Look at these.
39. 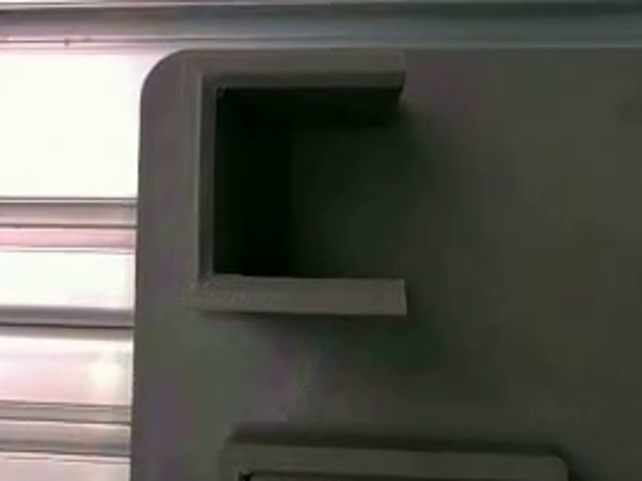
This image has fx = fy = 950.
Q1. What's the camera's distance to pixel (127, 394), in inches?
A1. 7.1

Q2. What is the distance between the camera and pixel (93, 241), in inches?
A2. 7.1

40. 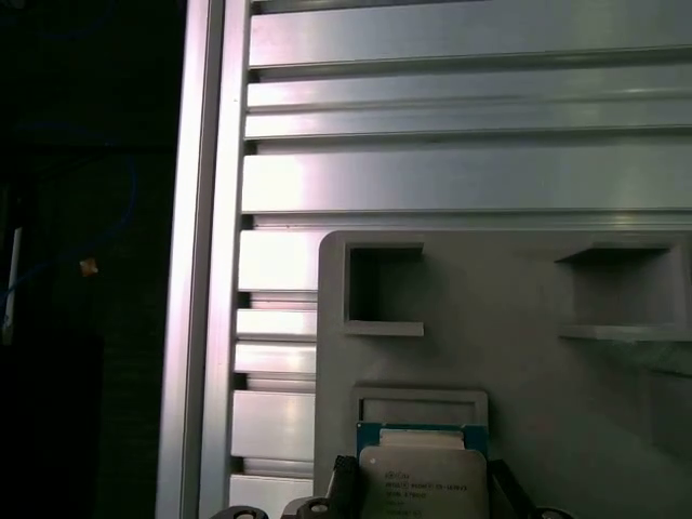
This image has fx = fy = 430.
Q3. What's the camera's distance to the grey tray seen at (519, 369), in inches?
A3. 7.7

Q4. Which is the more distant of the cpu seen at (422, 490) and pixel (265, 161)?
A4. pixel (265, 161)

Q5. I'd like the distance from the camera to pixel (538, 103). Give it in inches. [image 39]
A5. 7.0

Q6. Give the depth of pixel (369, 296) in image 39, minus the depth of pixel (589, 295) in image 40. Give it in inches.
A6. -1.6

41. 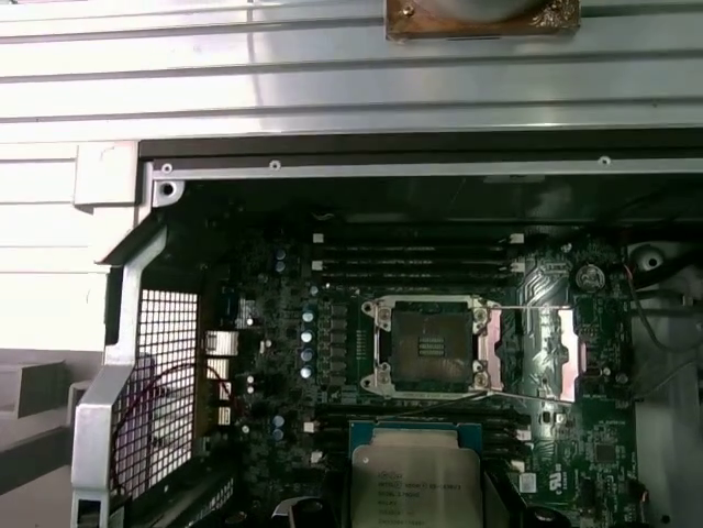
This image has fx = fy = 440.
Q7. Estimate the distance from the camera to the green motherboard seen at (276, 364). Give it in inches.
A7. 12.8

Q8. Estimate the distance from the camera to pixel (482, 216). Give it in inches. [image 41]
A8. 11.3

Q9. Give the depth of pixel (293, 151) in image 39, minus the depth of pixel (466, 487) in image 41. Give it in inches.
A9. 1.5

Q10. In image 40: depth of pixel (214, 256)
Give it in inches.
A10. 8.2

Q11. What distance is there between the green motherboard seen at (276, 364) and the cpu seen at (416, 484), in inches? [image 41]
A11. 7.9

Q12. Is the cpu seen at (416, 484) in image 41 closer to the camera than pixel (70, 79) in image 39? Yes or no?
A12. yes

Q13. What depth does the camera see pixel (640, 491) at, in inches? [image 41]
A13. 11.6

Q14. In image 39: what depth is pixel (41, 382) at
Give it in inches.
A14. 7.0

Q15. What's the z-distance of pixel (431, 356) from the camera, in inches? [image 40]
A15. 7.7

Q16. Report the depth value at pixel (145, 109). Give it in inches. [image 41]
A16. 14.5

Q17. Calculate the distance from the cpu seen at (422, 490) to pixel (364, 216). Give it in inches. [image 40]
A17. 4.8

